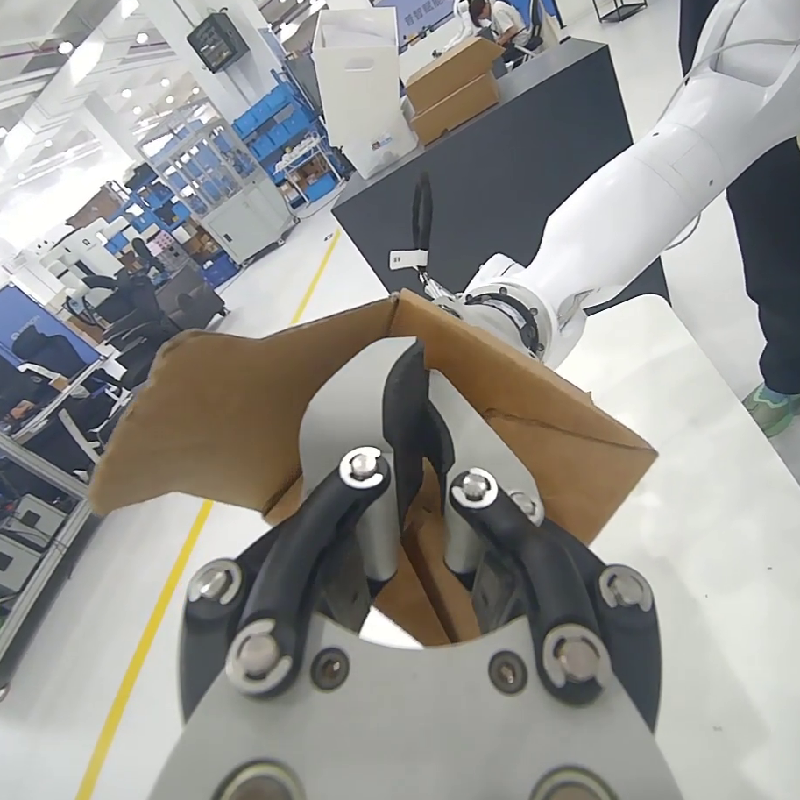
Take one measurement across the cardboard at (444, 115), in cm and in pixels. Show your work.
True size ~ 21.9 cm
Edges: (416, 133), (497, 83)
Apparent size = sqrt((497 - 416)**2 + (133 - 83)**2) = 95 px
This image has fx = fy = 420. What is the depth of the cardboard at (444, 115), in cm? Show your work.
Depth = focal length * true size / apparent size = 420 * 21.9 / 95 = 96.8 cm
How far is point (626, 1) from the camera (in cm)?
511.8
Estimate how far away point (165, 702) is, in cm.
139.7
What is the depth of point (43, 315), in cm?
596.5
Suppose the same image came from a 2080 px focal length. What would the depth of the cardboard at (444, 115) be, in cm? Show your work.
Depth = focal length * true size / apparent size = 2080 * 21.9 / 95 = 479.5 cm
